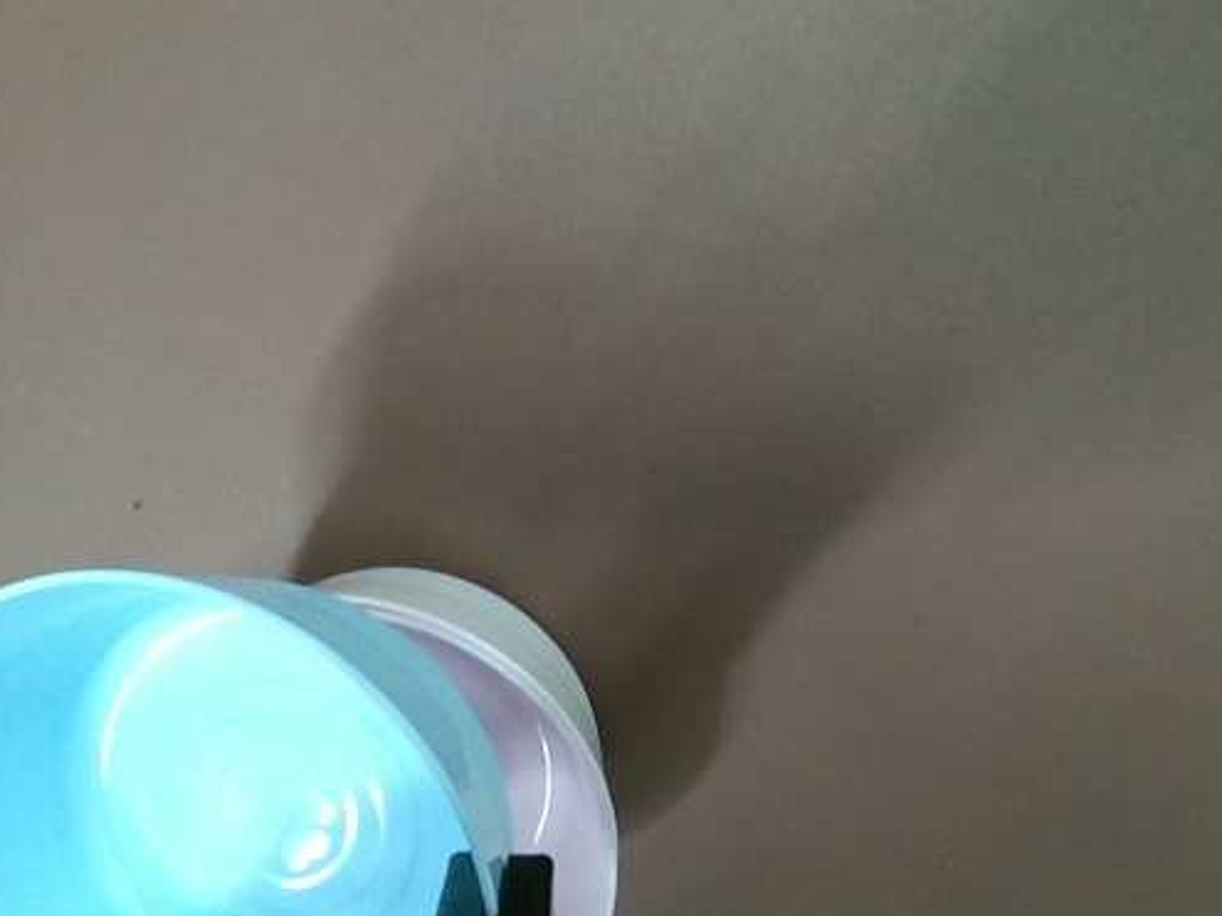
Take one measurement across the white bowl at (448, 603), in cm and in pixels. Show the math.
Real size ≈ 9.0 cm
Opposite edges: (408, 569), (616, 878)
Apparent size = √((616 − 408)² + (878 − 569)²) = 372 px
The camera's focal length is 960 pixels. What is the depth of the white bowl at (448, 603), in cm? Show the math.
Depth = focal length × real size / apparent size = 960 × 9.0 / 372 = 23.2 cm
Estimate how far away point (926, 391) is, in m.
0.206
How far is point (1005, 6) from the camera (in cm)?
17.9
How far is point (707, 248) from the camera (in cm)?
20.4
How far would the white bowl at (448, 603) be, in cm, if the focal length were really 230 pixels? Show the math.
Depth = focal length × real size / apparent size = 230 × 9.0 / 372 = 5.6 cm
